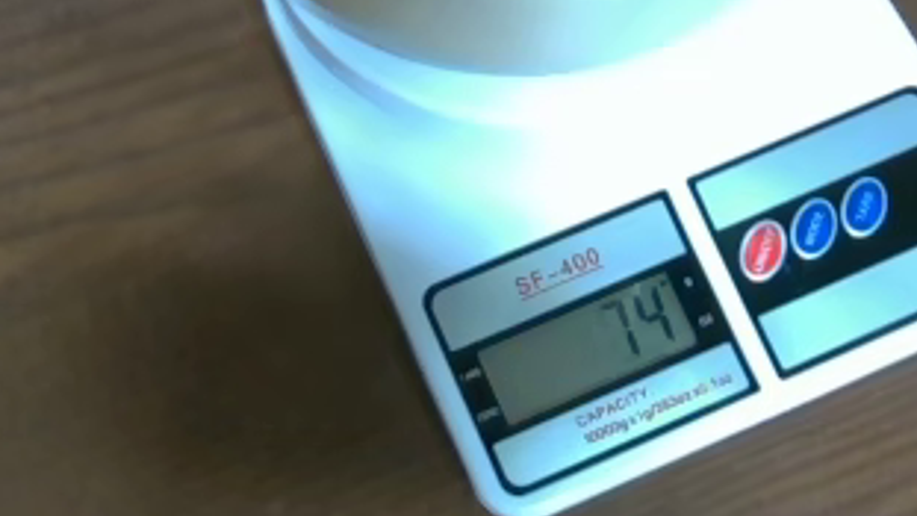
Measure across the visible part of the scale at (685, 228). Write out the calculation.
Physical span ≈ 15.0 cm
Edge pixels: (372, 253), (901, 19)
Apparent span = √((901 - 372)² + (253 - 19)²) = 578 px
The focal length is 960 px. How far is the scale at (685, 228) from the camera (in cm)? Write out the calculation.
Distance = focal length · physical span / apparent span = 960 · 15.0 / 578 = 24.9 cm
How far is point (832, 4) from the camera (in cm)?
24.8
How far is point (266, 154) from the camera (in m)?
0.27
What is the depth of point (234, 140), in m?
0.27
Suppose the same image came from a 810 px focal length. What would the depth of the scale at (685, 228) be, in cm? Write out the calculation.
Distance = focal length · physical span / apparent span = 810 · 15.0 / 578 = 21.0 cm
